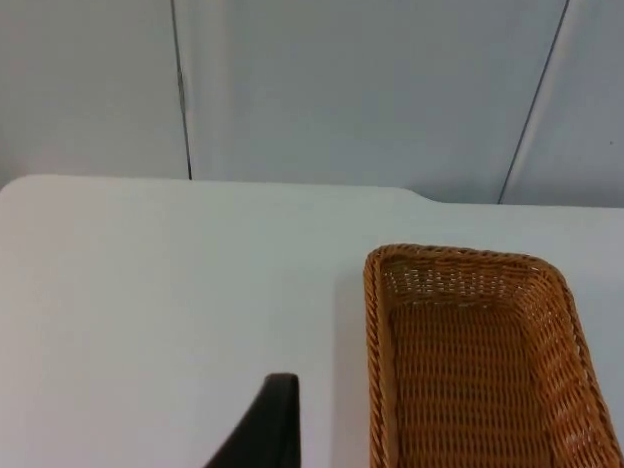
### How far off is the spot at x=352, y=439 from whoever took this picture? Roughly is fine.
51 centimetres

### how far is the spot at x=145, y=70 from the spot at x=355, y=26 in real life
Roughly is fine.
23 centimetres

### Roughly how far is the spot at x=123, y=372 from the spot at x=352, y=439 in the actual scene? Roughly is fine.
21 centimetres

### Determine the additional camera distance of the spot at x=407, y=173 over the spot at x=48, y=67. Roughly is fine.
12 centimetres

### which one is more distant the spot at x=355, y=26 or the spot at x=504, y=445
the spot at x=355, y=26

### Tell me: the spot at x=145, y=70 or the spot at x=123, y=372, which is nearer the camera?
the spot at x=123, y=372

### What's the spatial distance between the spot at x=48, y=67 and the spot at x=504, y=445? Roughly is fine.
58 centimetres

